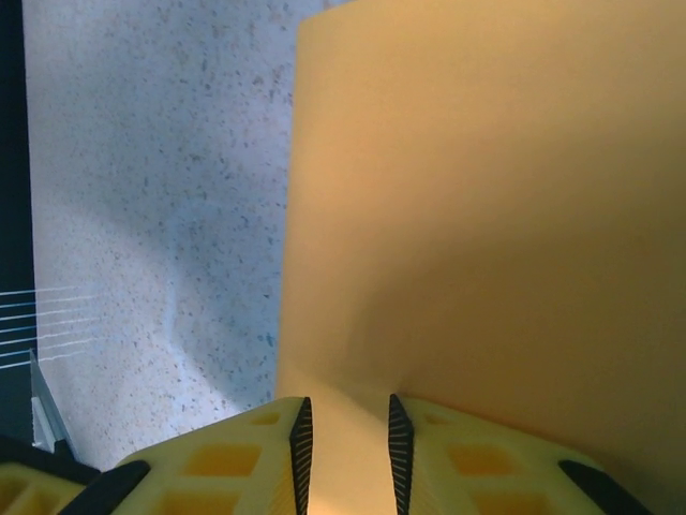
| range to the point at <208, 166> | 18.0 cm |
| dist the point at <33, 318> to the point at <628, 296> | 72.6 cm |
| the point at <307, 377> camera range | 13.2 cm |
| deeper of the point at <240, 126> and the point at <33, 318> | The point at <33, 318> |
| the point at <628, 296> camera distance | 7.1 cm |
